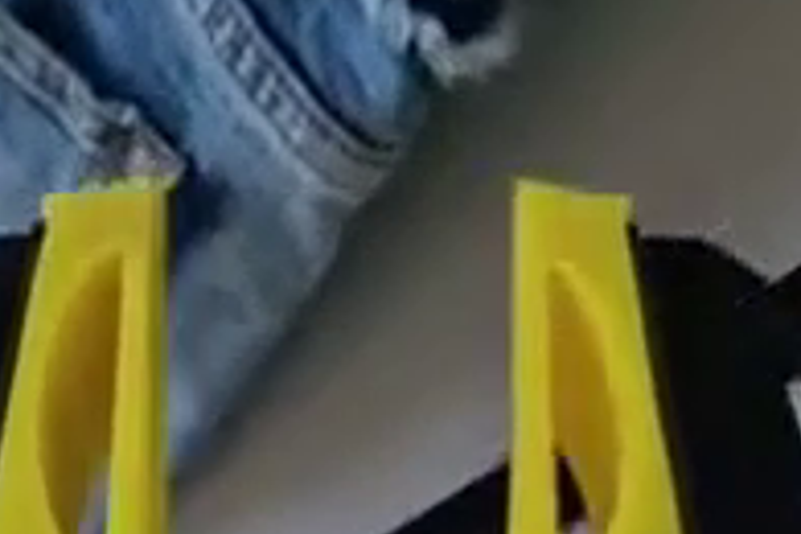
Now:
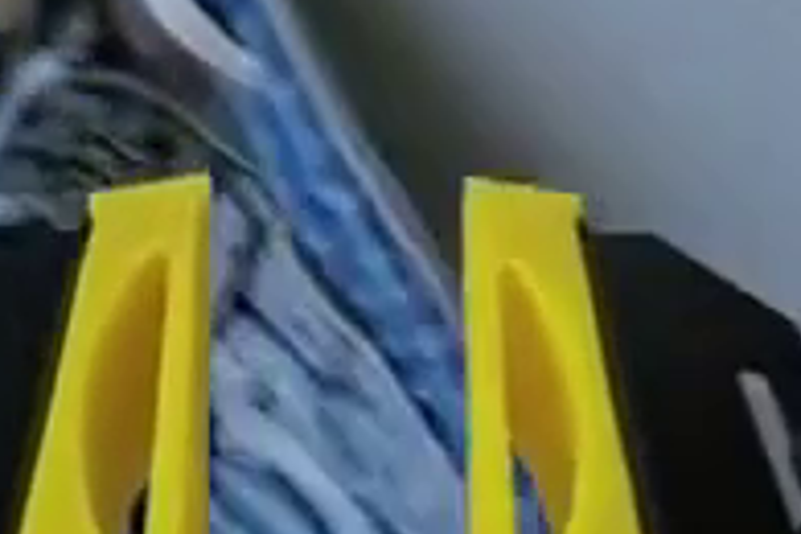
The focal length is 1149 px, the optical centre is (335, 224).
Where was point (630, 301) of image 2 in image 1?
moved
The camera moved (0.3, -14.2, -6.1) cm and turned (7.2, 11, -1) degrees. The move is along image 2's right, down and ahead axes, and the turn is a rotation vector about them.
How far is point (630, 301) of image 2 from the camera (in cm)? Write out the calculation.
Match in image 1: it moved, so can't triangulate
Depth by eye ~ 9.9 cm
